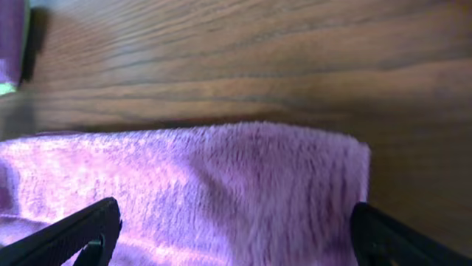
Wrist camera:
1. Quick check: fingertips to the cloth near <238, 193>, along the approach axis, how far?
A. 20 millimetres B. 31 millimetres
A. 20 millimetres
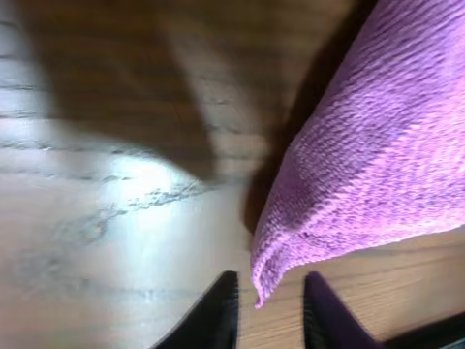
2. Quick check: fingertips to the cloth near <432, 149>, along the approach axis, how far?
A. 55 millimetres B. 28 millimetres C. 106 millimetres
A. 55 millimetres
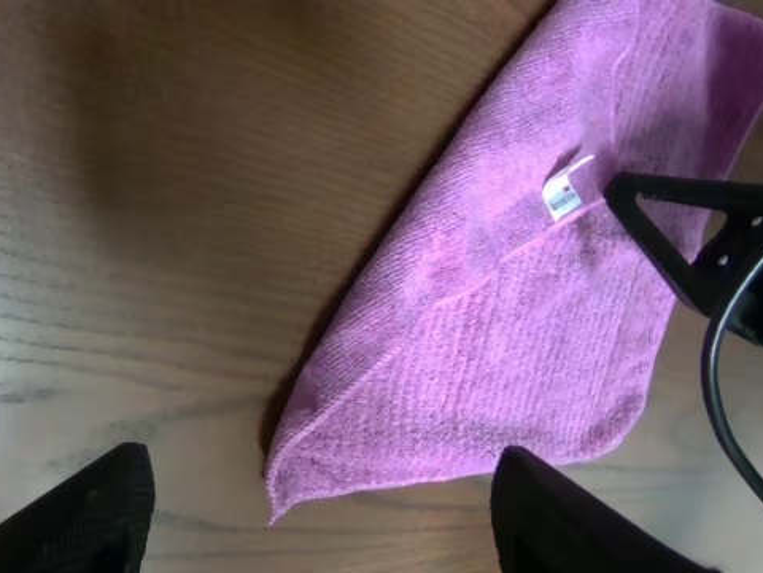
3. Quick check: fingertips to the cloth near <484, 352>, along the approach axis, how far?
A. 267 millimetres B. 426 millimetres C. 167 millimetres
C. 167 millimetres
